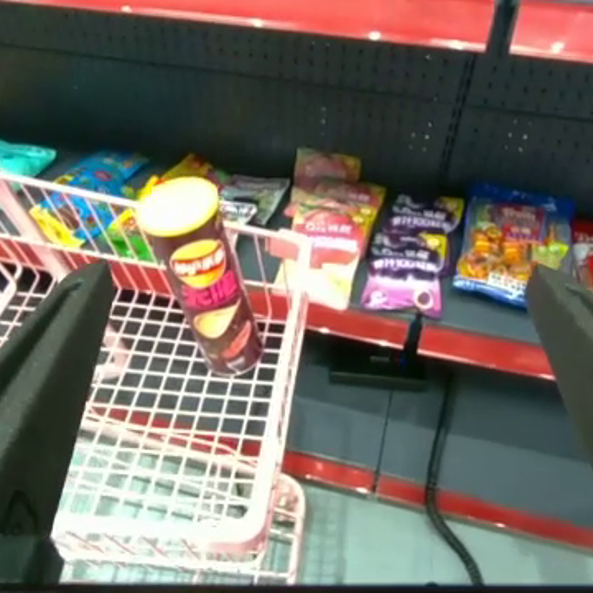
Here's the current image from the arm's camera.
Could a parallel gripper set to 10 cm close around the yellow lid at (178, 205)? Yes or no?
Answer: yes
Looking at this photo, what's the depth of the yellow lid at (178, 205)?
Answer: 0.433 m
